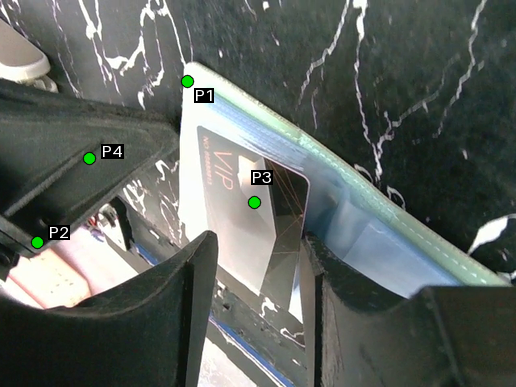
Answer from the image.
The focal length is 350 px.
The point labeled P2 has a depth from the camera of 16 centimetres.
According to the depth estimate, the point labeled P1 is 15 centimetres from the camera.
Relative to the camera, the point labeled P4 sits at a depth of 16 centimetres.
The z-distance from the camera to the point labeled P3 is 14 centimetres.
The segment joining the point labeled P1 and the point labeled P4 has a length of 6 centimetres.
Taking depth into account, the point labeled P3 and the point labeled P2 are 10 centimetres apart.
